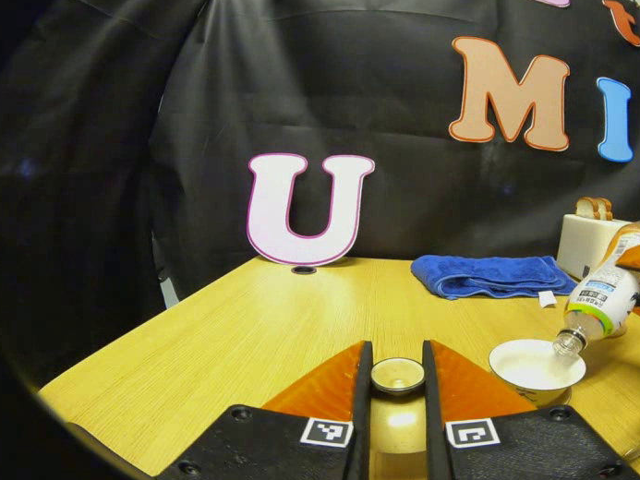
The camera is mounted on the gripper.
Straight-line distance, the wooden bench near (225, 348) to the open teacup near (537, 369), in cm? 31.7 cm
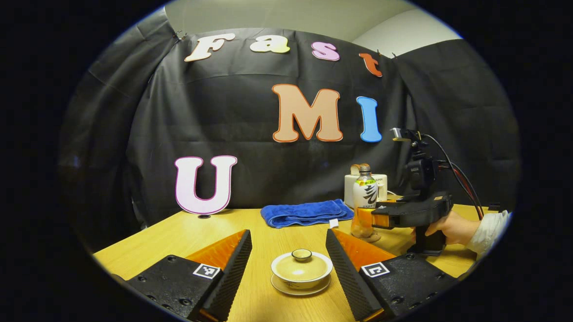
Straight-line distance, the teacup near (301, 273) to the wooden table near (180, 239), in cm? 36.2 cm
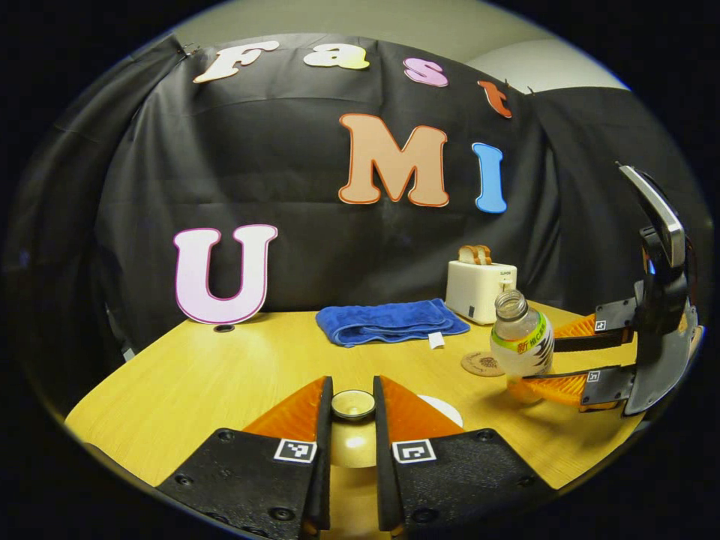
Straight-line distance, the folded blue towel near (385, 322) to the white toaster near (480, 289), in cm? 24.8 cm
